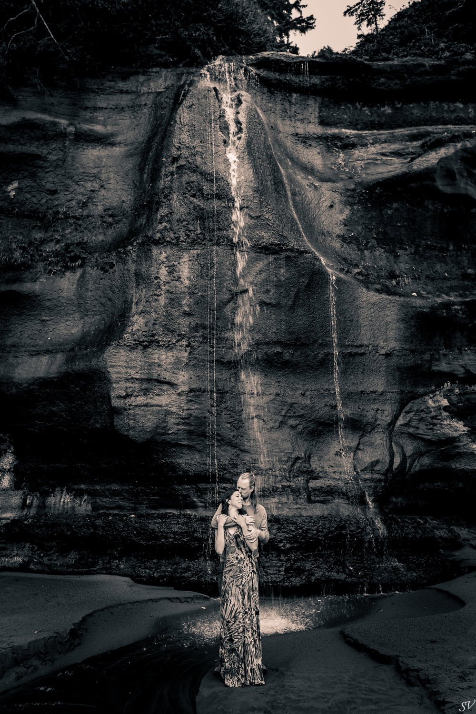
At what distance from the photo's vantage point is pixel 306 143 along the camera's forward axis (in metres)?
9.97

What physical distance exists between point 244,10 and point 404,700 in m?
12.5

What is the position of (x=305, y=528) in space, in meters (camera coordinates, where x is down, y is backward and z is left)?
(2.33, -7.04, -0.92)

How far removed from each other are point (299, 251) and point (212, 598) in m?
5.13

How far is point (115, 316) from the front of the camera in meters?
7.92

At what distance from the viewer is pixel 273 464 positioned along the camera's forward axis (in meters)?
7.40

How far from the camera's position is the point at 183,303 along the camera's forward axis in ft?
25.3

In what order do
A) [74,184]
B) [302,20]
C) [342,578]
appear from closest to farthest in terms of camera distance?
[342,578], [74,184], [302,20]

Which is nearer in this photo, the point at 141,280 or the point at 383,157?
the point at 141,280

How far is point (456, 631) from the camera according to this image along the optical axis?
482 cm

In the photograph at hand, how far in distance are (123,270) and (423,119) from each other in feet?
22.1

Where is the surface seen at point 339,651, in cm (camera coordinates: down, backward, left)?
(267, -468, -92)

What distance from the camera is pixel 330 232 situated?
9234 mm

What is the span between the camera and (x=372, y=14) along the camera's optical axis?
16.3 meters

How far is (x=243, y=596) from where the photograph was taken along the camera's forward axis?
402 centimetres

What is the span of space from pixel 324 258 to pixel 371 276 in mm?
872

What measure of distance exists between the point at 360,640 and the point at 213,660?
1345mm

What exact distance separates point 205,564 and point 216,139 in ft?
22.0

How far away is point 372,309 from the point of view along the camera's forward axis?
820 centimetres

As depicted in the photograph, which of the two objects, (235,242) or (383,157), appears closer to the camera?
(235,242)

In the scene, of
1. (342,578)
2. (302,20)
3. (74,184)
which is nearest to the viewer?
(342,578)

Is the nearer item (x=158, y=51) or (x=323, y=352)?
(x=323, y=352)

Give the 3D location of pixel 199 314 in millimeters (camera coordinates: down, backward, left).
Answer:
(-636, -7715, 572)
